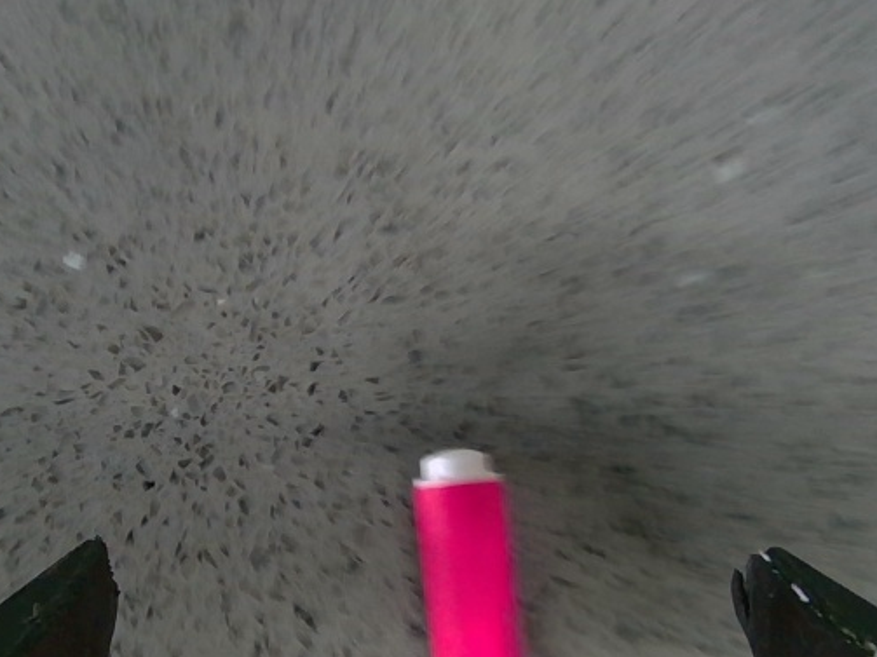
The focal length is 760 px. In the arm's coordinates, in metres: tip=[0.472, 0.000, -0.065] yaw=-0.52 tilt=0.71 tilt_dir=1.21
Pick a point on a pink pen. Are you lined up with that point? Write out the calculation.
Pink pen: at (468, 562)
Spot straight below the gripper: (421, 568)
Gap right in the image ≈ 0.007 m
Gap up in the image ≈ 0.002 m
Image right, in the arm's axes = (cos(yaw), sin(yaw)) = (cos(-0.52), sin(-0.52)) = (0.868, -0.497)
Image up, in the arm's axes = (-sin(yaw), cos(yaw)) = (0.497, 0.868)
Move = gap right * image right + gap up * image up = 0.007 * (0.868, -0.497) + 0.002 * (0.497, 0.868) = (0.007, -0.002) m
Goal = tip + move = (0.472, 0.000) + (0.007, -0.002) = (0.479, -0.002) m
Length of the move = sqrt(0.007^2 + (-0.002)^2) = 0.007 m
Lined up (within 0.02 m)? 0.007 < 0.02, so yes
